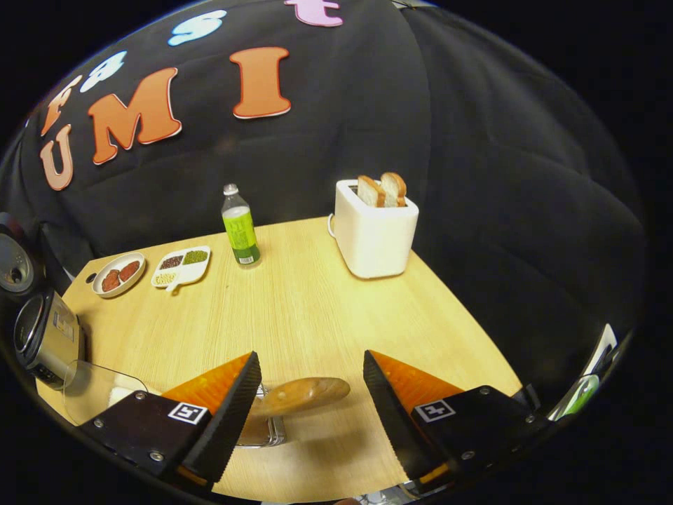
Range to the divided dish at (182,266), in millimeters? approx. 467 millimeters
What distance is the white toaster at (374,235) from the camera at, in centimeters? approx. 38.8 centimeters
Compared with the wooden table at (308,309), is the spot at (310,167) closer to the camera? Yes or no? no
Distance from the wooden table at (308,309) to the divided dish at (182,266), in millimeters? approx. 355 millimeters
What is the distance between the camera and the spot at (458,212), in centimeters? approx. 68.4 centimeters
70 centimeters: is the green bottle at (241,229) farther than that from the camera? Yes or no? no
